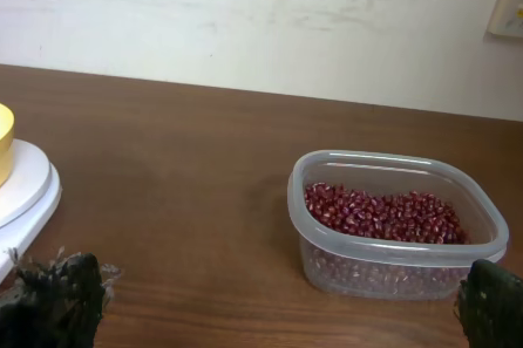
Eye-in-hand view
Depth to the bowl seen at 361,266, please. I need it in m.

about 0.267 m

How wide does the bowl seen at 361,266 measure in m?

about 0.155 m

